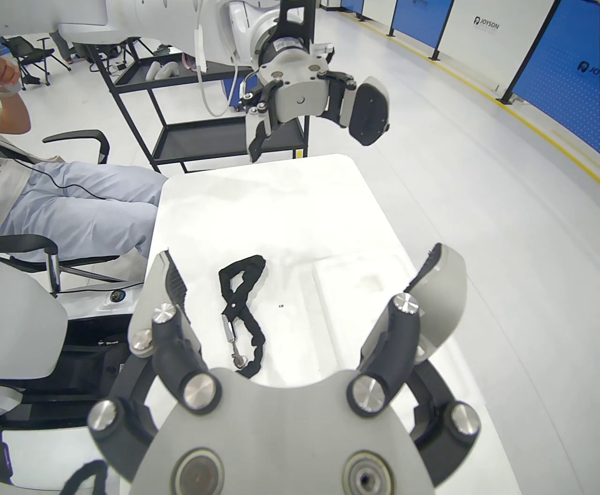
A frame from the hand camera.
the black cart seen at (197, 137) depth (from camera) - 119.8 centimeters
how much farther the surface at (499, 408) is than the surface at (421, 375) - 73.1 centimeters
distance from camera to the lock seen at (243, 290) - 45.8 centimeters
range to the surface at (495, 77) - 246.1 centimeters
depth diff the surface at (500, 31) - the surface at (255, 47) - 195.8 centimeters
